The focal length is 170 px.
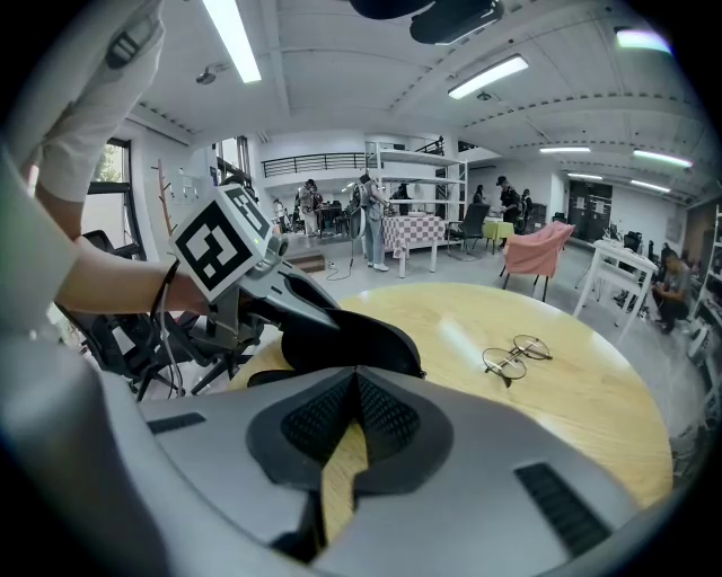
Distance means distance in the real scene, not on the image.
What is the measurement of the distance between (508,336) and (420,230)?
1993 mm

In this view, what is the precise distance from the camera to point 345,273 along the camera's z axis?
2.317m

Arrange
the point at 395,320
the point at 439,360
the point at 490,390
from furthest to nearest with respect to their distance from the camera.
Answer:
the point at 395,320 > the point at 439,360 > the point at 490,390

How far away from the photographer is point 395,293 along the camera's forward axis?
1.126ft

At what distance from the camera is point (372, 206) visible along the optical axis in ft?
7.046

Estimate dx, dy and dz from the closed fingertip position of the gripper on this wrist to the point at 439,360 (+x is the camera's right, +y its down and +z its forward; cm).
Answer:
(11.1, 4.3, 8.7)

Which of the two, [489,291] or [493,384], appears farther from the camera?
[489,291]

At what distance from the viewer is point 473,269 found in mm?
2116

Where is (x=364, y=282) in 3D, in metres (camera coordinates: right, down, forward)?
(0.086, -0.028, 2.050)

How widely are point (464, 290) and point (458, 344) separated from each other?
0.546 ft

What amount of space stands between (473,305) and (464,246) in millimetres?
3466

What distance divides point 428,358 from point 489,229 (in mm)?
3715

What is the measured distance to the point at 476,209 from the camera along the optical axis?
2.267 m

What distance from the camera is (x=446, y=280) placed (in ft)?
6.280

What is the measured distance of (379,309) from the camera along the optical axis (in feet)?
0.989

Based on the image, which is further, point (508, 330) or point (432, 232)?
point (432, 232)

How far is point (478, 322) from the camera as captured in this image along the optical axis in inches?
9.48

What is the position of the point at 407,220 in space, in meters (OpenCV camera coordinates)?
(0.591, -0.763, 1.892)

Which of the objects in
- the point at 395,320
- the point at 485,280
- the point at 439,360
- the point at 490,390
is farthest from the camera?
the point at 485,280

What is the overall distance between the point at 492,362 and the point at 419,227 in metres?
2.031

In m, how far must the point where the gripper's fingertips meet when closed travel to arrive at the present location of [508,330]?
0.271

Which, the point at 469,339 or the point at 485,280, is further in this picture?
the point at 485,280

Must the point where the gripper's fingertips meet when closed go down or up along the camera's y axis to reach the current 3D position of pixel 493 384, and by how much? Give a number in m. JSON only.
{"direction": "down", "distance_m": 0.063}

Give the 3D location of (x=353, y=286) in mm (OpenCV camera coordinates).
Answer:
(-49, 26, 1965)

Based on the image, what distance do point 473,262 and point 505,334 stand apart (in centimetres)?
269.7

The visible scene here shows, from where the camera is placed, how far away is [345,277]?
2199mm
